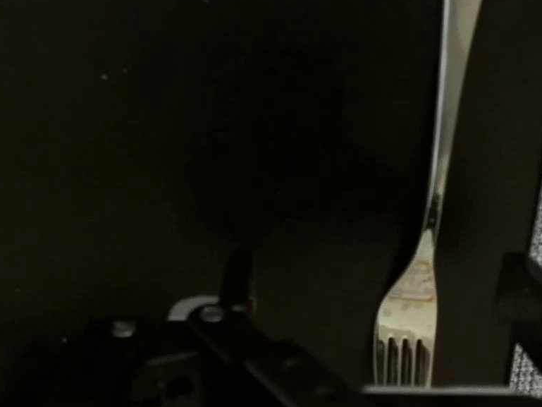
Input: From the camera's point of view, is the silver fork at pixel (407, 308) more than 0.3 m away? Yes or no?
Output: no
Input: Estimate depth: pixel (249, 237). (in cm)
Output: 18.1
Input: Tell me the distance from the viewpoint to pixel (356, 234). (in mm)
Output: 181
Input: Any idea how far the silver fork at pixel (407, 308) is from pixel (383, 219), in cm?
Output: 3.4
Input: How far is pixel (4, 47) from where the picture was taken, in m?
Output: 0.161
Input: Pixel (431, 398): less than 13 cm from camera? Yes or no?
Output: yes
